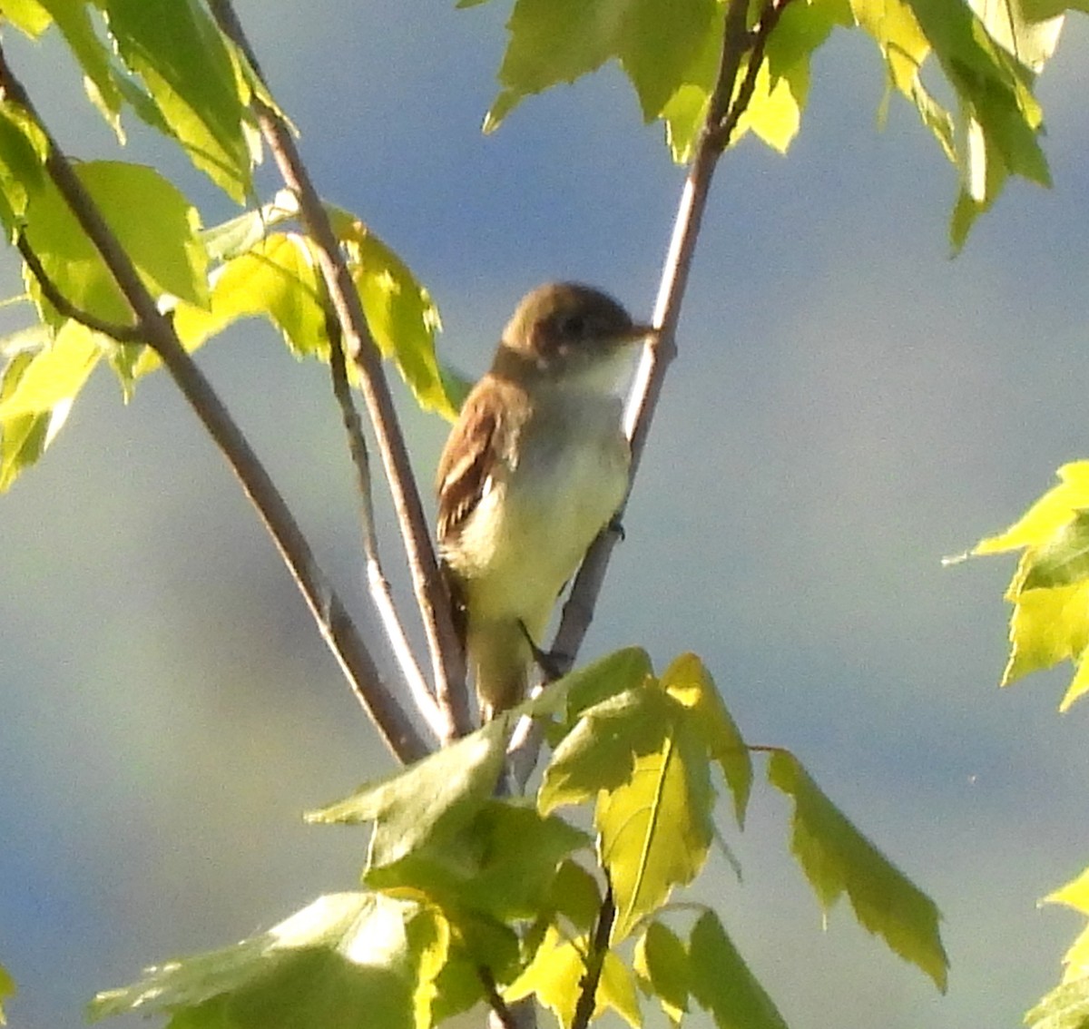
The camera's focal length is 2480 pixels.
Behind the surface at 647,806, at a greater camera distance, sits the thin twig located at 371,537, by 0.116 m.
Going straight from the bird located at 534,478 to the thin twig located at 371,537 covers 0.165 m.
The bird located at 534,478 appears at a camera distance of 0.773 m.
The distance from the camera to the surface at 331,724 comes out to 0.950 m.
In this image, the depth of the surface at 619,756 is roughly 0.483 m.
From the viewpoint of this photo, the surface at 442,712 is 0.593 m away.
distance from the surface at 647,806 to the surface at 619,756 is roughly 0.021 m
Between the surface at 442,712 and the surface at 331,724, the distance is 0.363 m.
